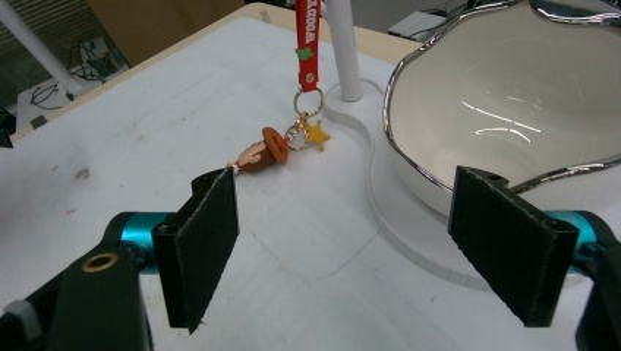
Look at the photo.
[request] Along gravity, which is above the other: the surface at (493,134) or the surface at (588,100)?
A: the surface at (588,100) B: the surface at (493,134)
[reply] A
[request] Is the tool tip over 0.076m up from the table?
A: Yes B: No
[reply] A
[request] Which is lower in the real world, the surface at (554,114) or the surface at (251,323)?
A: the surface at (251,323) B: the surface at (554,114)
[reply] A
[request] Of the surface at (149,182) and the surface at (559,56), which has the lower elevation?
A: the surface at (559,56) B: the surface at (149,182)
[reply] B
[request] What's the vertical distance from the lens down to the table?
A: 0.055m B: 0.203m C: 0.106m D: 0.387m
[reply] B
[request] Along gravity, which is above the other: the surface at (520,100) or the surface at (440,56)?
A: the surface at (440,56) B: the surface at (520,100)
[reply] A
